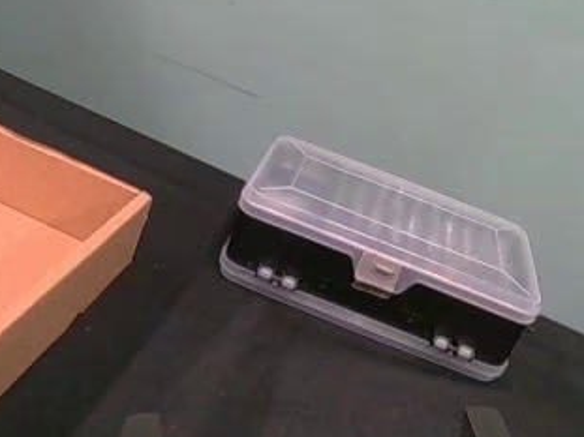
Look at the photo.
Judging by eye, pixel (57, 17) is 77.2 centimeters from the camera.
In this image, the depth of pixel (494, 199) is roughly 71.0 centimeters.
Pixel (188, 239) appears at a camera distance of 40.2 centimeters.
Pixel (461, 2) lies at roughly 64.7 centimeters from the camera.
The photo places pixel (145, 400) at a depth of 29.3 centimeters.
The straight-line distance between pixel (181, 227) and pixel (57, 17) is 46.6 centimeters.
Relative to the camera, pixel (258, 182) sits at a depth of 37.5 centimeters.
Relative to the camera, pixel (181, 227) sits at a depth of 40.8 centimeters.
